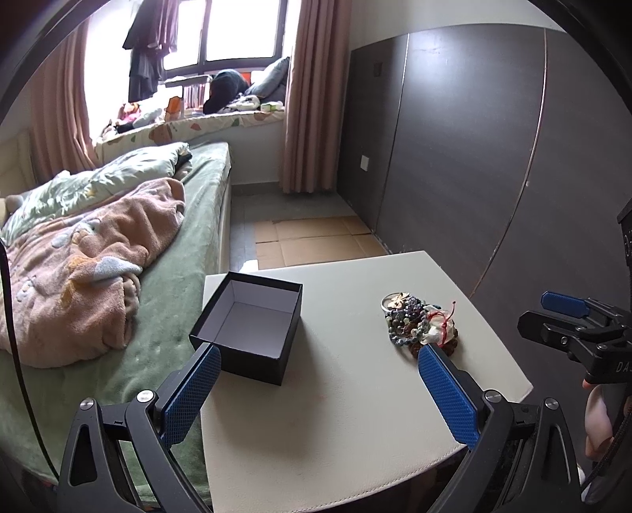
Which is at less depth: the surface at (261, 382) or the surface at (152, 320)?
the surface at (261, 382)
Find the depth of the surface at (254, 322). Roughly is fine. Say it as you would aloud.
thirteen inches
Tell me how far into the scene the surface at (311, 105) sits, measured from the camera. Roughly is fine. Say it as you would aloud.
fifty-one inches
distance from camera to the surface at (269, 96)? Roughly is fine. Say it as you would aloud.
fifty-seven inches
